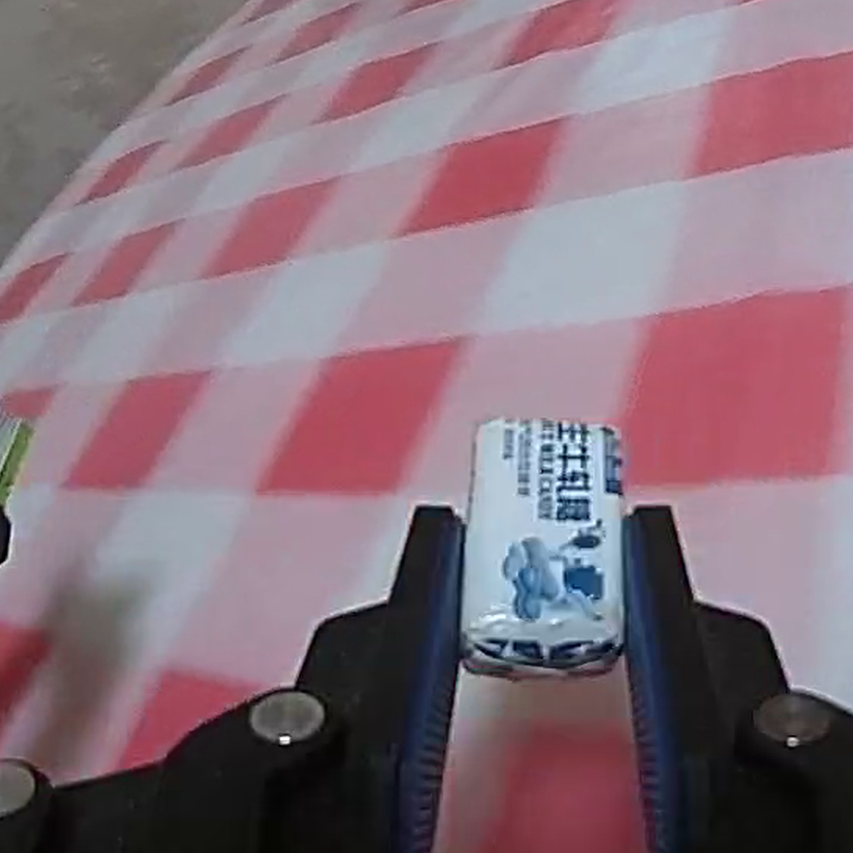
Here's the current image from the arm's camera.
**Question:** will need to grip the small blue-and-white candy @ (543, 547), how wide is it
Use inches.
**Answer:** 0.8 inches

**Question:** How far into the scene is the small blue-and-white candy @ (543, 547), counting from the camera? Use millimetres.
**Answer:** 113 millimetres

